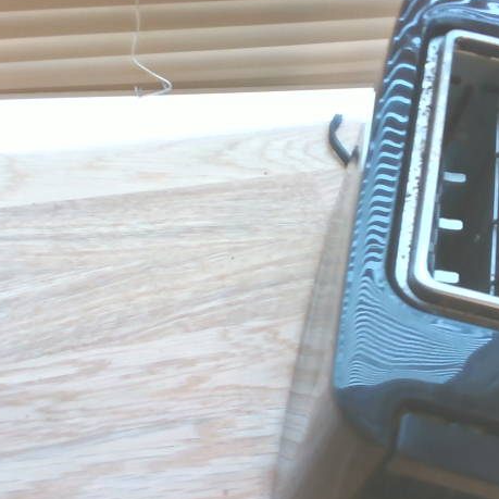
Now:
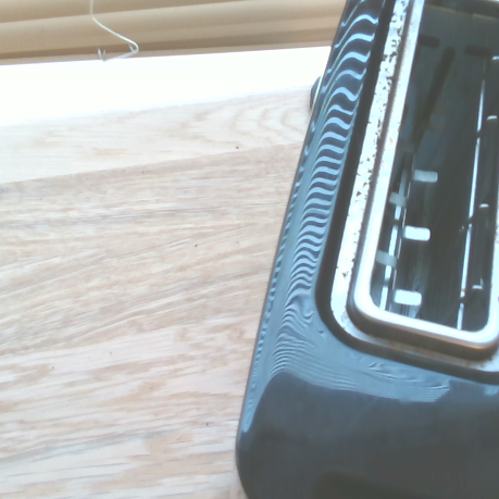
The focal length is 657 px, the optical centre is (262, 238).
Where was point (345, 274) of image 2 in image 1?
[403, 256]
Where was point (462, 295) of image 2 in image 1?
[492, 279]
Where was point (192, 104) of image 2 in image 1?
[224, 135]
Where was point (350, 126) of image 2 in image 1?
[403, 142]
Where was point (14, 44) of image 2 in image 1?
[63, 78]
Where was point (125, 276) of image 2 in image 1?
[170, 283]
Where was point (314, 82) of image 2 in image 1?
[332, 118]
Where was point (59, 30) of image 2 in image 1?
[103, 68]
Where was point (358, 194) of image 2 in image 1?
[409, 195]
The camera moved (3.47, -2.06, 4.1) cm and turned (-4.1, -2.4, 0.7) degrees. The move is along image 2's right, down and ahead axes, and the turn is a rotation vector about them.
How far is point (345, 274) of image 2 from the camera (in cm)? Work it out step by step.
Match in image 1: (403, 256)
Lens distortion: small
Corrected for the turn = (403, 256) rotated by (4.1, 2.4, -0.7) degrees = (432, 207)
Disparity in x = 432 - 345 = 87 px
Pixels from centre = 432 - 262 = 170 px
Depth = (focal length * move right - pixels from centre * move ahead) / disparity = (657 * 3.47 - 170 * 4.1) / 87 = (2279.79 - 697) / 87 = 1582.79 / 87 = 18.2 cm
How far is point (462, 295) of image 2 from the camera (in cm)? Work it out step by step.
Match in image 1: (492, 279)
Lens distortion: small
Corrected for the turn = (492, 279) rotated by (4.1, 2.4, -0.7) degrees = (523, 229)
Disparity in y = 229 - 295 = -66 px
Pixels from centre = 229 - 238 = -9 px
Depth = (focal length * move down - pixels from centre * move ahead) / disparity = (657 * (-2.06) - (-9) * 4.1) / (-66) = (-1353.42 - (-36.9)) / (-66) = -1316.52 / (-66) = 19.9 cm
